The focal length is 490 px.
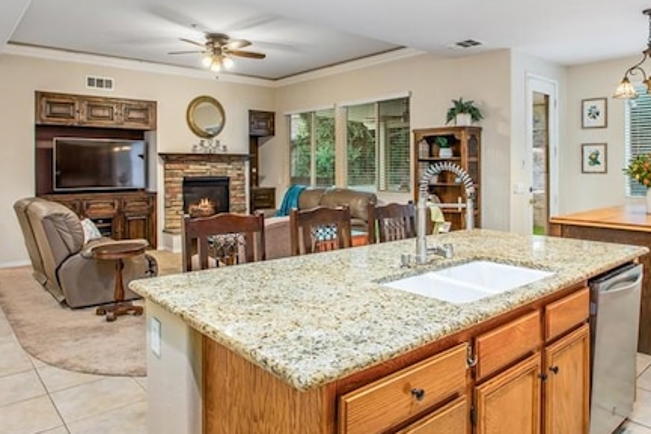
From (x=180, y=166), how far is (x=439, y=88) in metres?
4.11

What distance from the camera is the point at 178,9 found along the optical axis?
4.79 meters

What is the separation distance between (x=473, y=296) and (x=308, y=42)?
191 inches

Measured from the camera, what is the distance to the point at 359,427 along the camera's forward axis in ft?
3.84

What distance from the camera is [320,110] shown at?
26.3 feet

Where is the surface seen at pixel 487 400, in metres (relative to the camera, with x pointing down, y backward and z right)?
(0.56, -1.54, 0.50)

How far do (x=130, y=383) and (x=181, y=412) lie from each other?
1.72 meters

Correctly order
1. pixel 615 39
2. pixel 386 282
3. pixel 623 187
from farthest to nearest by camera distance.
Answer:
1. pixel 623 187
2. pixel 615 39
3. pixel 386 282

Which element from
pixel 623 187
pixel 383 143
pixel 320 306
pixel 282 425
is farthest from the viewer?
pixel 383 143

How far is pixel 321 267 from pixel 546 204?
198 inches

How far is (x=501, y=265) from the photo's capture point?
2.23 metres

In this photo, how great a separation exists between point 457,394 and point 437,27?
3870 mm

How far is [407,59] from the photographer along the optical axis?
6467 millimetres

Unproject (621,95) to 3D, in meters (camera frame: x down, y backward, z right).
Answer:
(-1.10, -4.25, 2.68)

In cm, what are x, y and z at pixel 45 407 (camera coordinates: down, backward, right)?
(104, -282, -153)

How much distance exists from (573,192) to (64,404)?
6.01m

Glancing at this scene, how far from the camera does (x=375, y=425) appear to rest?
1205 mm

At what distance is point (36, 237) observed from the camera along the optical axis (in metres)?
4.90

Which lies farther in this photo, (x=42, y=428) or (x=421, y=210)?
(x=42, y=428)

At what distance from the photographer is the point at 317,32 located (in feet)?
18.4

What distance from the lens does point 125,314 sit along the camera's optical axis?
441cm

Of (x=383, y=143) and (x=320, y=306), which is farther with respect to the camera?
(x=383, y=143)
